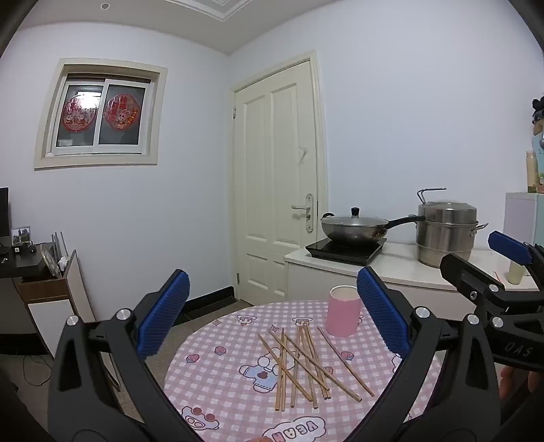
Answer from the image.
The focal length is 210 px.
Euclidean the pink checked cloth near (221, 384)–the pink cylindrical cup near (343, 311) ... 29.9cm
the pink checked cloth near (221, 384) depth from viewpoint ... 27.6cm
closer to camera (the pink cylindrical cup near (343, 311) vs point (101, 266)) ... the pink cylindrical cup near (343, 311)
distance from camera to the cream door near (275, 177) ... 151.6cm
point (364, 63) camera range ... 97.5cm
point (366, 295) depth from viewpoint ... 10.1cm
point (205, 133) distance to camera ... 169.5cm
